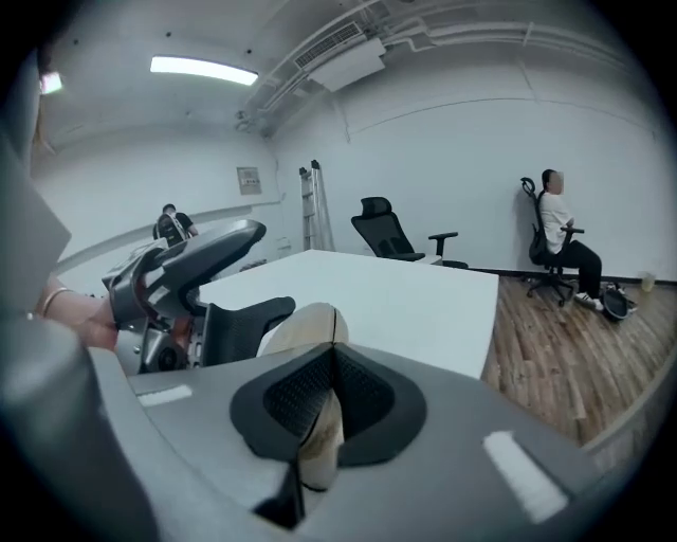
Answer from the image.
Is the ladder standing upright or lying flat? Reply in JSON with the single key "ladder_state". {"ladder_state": "upright"}
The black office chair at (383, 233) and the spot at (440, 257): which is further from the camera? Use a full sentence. Between the black office chair at (383, 233) and the spot at (440, 257), the one lying at greater depth is the black office chair at (383, 233).
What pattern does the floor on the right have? It has a wood-grain plank pattern.
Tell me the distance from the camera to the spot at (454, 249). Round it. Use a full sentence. The photo places the spot at (454, 249) at a depth of 6 feet.
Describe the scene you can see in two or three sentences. A fisheye view shows a plain room with pale walls, exposed ceiling pipes and a large white table in the middle. One person sits in a chair on the right and another is in the background on the left, while an empty office chair and a ladder are by the far wall. Gripper parts in grey and black fill the foreground.
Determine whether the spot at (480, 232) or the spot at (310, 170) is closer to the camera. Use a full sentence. In the depth comparison of the spot at (480, 232) and the spot at (310, 170), the closer one is the spot at (480, 232).
